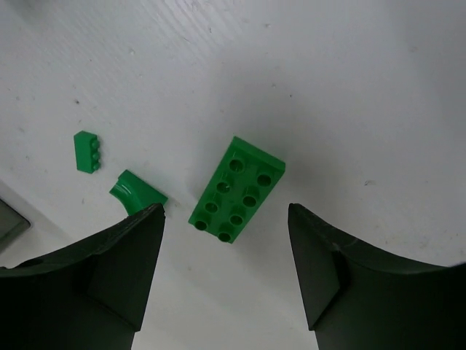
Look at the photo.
### I'd like the real length of the small dark green lego at (x=87, y=151), please. Answer in centimeters. Return JSON.
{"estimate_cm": 2.5}

